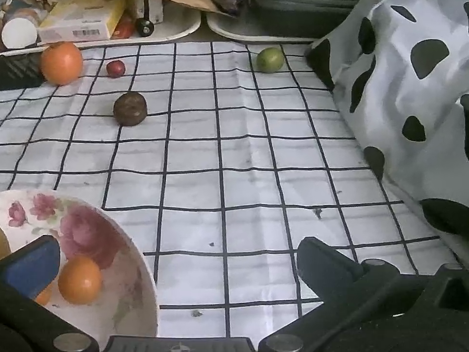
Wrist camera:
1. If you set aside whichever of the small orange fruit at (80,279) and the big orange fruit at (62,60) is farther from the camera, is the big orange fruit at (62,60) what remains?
No
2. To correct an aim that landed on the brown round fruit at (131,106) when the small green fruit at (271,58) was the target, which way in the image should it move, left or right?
Right
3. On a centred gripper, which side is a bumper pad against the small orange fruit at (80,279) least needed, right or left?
Right
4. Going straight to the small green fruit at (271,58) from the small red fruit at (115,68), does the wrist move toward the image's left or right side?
Right
